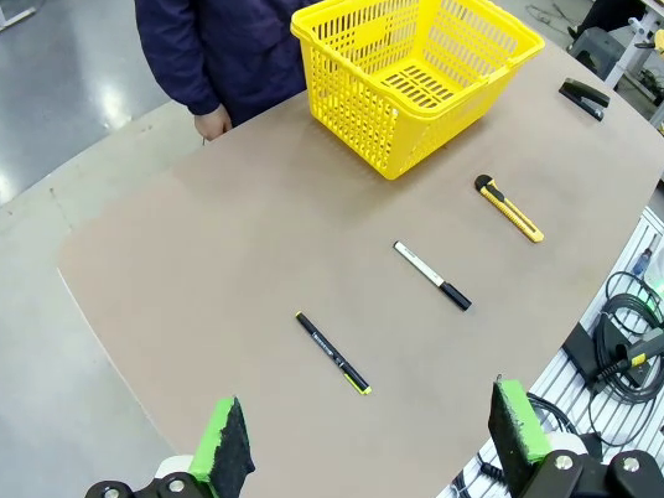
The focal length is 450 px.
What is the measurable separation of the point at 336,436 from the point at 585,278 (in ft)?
1.536

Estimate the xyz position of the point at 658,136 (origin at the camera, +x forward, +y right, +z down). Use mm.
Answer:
(874, 802, -283)

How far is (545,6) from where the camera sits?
2962mm

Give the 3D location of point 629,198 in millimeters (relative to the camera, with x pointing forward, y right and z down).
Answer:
(750, 591, -104)

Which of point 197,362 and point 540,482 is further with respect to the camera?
point 197,362

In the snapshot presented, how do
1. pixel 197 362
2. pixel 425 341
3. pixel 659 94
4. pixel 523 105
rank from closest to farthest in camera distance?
pixel 197 362 < pixel 425 341 < pixel 523 105 < pixel 659 94

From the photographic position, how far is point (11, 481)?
1.061m

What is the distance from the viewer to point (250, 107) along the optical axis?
35.26 inches

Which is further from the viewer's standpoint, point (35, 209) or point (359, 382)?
point (35, 209)

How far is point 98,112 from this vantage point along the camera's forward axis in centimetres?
186.1

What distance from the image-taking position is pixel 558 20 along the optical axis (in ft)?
9.415

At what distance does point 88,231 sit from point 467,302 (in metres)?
0.552

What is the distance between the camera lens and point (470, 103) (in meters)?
0.618

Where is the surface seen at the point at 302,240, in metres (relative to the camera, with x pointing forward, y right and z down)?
(0.620, -0.040, -0.011)

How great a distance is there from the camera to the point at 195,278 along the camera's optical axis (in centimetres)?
57.6

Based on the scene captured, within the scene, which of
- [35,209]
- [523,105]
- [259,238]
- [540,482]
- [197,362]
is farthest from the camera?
[35,209]

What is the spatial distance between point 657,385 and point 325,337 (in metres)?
0.701

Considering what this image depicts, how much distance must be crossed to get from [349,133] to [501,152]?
0.287 meters

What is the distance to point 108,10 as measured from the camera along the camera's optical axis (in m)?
2.292

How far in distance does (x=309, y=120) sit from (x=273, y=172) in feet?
0.414

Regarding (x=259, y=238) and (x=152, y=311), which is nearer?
(x=152, y=311)

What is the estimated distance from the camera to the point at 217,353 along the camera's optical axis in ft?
1.744

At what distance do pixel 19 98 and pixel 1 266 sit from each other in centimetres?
104.7
